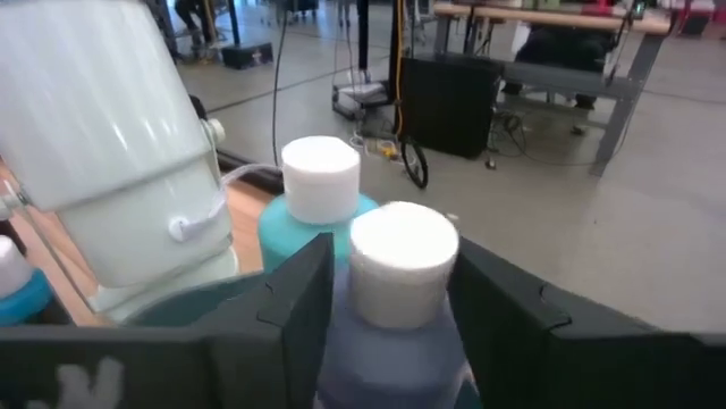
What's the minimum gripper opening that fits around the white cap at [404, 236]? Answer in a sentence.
The white cap at [404, 236] is roughly 2.5 cm across.
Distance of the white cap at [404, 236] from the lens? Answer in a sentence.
From the viewpoint of this photo, the white cap at [404, 236] is 9.2 cm away.
